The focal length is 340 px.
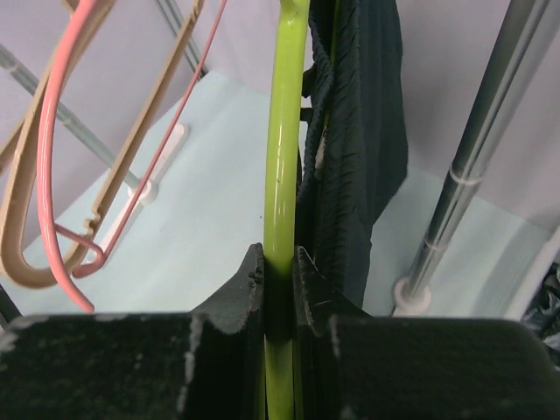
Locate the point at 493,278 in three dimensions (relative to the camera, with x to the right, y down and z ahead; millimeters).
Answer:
(339, 107, 549)

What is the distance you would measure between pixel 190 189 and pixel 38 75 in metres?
0.354

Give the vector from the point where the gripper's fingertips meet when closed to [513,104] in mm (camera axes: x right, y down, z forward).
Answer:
(111, -68, 12)

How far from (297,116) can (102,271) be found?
702 mm

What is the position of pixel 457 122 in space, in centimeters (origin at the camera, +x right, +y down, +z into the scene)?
(26.1, -13.5, 51.2)

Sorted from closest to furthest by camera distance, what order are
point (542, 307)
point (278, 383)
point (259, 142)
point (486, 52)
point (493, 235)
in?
point (278, 383), point (486, 52), point (542, 307), point (493, 235), point (259, 142)

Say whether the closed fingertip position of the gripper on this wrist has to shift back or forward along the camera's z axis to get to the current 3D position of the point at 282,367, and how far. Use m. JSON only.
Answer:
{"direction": "back", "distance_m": 0.034}

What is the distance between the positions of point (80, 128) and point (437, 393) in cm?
64.2

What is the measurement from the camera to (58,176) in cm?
78.0

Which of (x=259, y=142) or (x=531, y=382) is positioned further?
(x=259, y=142)

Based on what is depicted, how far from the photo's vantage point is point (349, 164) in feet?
0.480

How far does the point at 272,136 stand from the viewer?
0.116 metres

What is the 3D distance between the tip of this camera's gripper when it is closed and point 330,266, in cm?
2.3

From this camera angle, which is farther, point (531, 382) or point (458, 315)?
point (458, 315)

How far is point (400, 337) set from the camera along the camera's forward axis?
0.033m

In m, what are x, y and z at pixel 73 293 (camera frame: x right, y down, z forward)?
(-0.157, 0.060, 0.252)

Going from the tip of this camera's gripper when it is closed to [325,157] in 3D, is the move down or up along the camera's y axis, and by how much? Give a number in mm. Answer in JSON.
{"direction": "up", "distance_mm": 40}

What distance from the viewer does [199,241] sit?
68.2cm

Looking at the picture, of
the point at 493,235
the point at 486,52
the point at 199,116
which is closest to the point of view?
the point at 486,52

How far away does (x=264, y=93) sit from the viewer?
830 millimetres

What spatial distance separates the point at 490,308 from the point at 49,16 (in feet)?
2.969

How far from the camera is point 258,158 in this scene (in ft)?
2.464

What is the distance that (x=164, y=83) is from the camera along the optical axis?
1.154ft

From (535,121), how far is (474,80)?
9.2cm

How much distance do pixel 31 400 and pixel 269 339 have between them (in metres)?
0.091

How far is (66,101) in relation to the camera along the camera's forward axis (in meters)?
0.710

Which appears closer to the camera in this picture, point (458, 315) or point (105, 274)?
point (458, 315)
